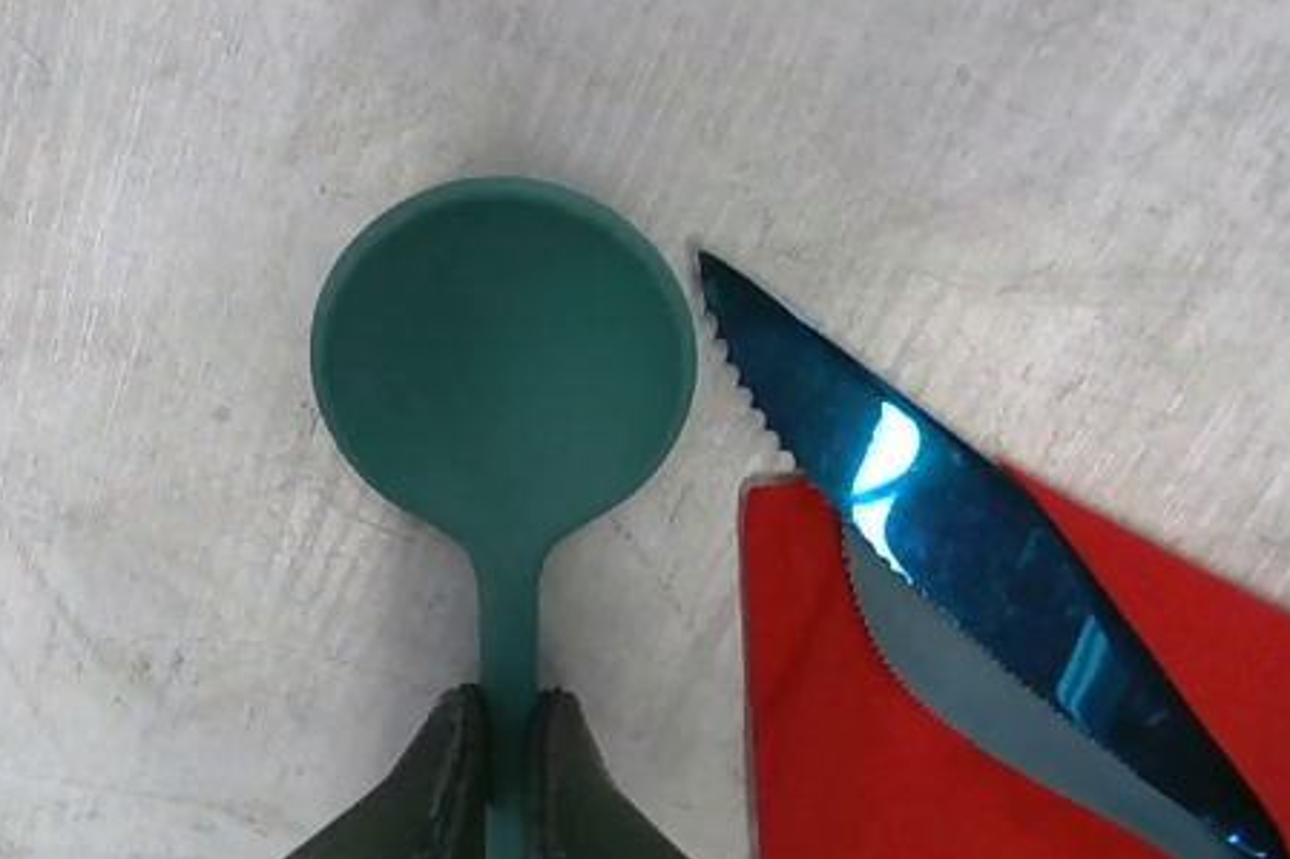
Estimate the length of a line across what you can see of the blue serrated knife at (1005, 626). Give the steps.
Physical size ≈ 2.6 cm
Opposite edges: (918, 693), (1085, 567)
Apparent size = √((1085 - 918)² + (693 - 567)²) = 209 px
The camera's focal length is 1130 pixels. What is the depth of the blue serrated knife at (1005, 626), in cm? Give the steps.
Depth = focal length × physical size / apparent size = 1130 × 2.6 / 209 = 14.1 cm
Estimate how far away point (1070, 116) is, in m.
0.122
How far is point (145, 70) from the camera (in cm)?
12.2
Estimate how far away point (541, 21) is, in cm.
12.0
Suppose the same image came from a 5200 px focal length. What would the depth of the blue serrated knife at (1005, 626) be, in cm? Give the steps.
Depth = focal length × physical size / apparent size = 5200 × 2.6 / 209 = 64.7 cm
